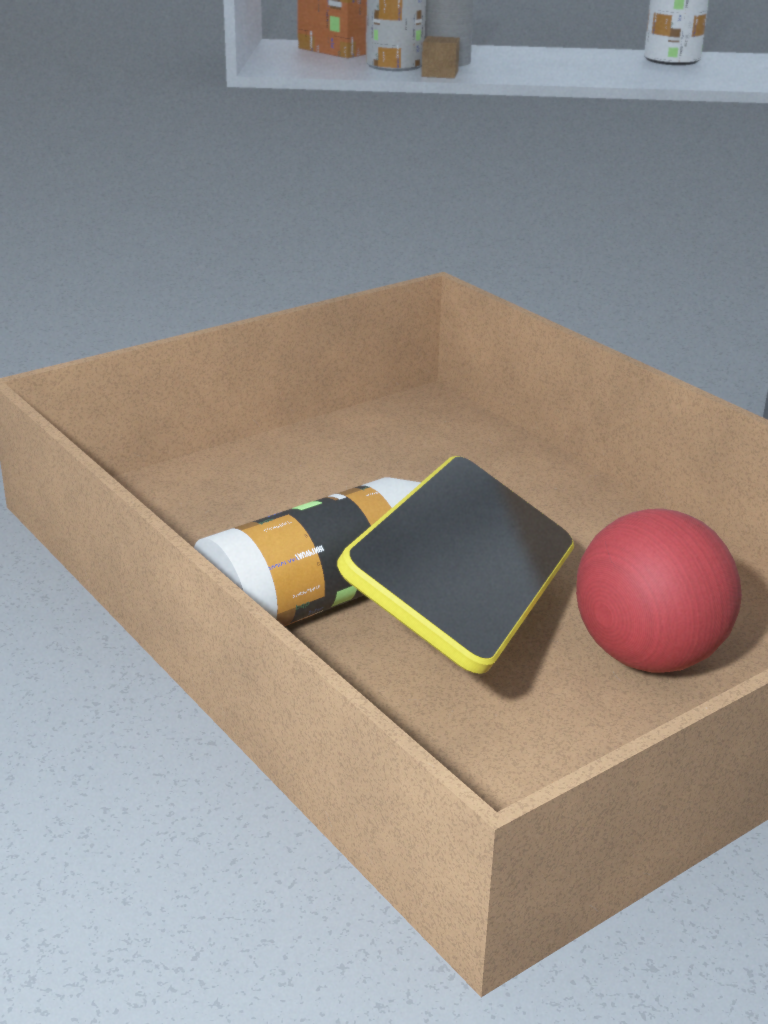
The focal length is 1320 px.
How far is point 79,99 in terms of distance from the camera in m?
1.55

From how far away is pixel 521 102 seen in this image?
5.176 feet

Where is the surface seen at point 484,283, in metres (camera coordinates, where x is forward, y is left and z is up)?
(1.035, -0.079, 0.179)

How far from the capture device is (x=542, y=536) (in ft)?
2.08

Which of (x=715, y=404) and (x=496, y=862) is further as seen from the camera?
(x=715, y=404)

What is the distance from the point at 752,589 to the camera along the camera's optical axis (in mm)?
654

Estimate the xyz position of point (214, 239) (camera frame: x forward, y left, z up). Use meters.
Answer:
(1.115, 0.143, 0.230)

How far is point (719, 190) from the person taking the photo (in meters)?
1.27

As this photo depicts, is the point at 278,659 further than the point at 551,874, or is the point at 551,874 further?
the point at 278,659

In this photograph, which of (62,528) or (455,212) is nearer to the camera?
(62,528)

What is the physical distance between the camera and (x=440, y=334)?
0.85 metres

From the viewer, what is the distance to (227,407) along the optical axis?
77.1 cm

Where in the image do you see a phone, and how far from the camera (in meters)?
(459, 562), 0.571 meters

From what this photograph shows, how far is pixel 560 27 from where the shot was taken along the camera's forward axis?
6.627 feet

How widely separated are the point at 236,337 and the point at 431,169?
62.5 centimetres

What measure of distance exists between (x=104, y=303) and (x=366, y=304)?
269 millimetres

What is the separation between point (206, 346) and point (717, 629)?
13.24 inches

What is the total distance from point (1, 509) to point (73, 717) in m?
0.19
